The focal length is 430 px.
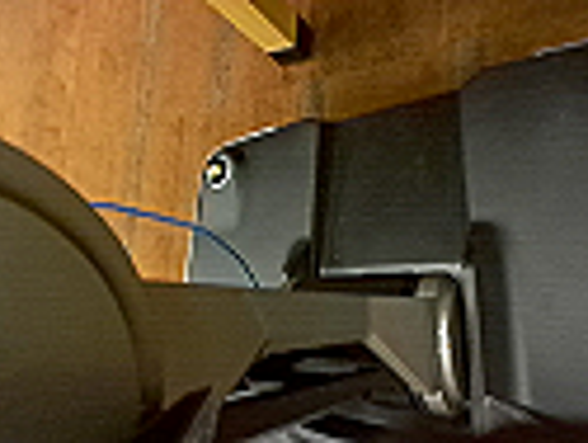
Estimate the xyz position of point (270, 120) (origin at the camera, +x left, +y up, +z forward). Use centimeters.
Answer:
(5.5, 23.8, 99.8)

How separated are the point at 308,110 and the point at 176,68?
0.534 m

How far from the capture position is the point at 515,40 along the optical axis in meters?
0.726

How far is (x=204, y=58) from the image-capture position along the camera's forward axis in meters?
1.185

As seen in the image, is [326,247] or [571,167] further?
[326,247]

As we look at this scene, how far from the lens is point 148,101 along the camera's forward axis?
1306mm

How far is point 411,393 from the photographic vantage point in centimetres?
34.4

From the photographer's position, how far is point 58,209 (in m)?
0.115

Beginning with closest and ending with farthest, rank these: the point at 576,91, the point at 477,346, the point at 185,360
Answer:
the point at 185,360 → the point at 477,346 → the point at 576,91

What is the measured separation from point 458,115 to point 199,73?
865 mm

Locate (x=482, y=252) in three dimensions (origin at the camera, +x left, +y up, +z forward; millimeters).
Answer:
(-184, -30, 417)

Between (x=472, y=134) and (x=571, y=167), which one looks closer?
(x=571, y=167)

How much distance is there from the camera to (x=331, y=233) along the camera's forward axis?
56.1 centimetres

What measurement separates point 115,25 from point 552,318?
162.5cm

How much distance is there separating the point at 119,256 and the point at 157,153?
46.21 inches

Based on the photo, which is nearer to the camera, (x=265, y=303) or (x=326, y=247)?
(x=265, y=303)

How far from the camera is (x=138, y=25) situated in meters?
1.419

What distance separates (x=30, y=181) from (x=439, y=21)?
33.79 inches

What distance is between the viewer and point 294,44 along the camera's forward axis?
35.74 inches

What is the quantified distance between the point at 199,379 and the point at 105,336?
0.057 meters

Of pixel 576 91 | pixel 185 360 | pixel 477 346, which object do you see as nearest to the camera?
pixel 185 360

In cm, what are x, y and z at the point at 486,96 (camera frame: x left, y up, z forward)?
(-20.9, 13.5, 46.2)

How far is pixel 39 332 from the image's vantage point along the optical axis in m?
0.106
